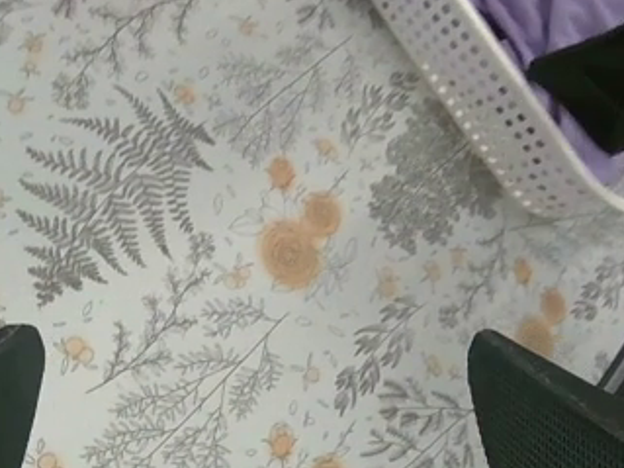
[request] Range to the spot at 384,237? Report lengths in millimeters. Tell me briefly.
[reply] The spot at 384,237 is at a depth of 541 mm.
[request] Range to the spot at 182,249? Report lengths in millimeters. Tell me briefly.
[reply] The spot at 182,249 is at a depth of 449 mm.
[request] Range to the spot at 509,298? Report lengths in millimeters. Tell me briefly.
[reply] The spot at 509,298 is at a depth of 591 mm.
[request] Range to the spot at 525,337? Report lengths in millimeters. Tell me briefly.
[reply] The spot at 525,337 is at a depth of 588 mm.
[request] Range to the spot at 421,269? Report lengths in millimeters. Tell me briefly.
[reply] The spot at 421,269 is at a depth of 551 mm.
[request] Range to the spot at 337,6? Report lengths in millimeters. Tell me briefly.
[reply] The spot at 337,6 is at a depth of 585 mm.
[request] Give the depth of the spot at 405,275 relative to the camera. Report lengths in millimeters. Use a full sentence.
[reply] From the look of it, the spot at 405,275 is 541 mm from the camera.
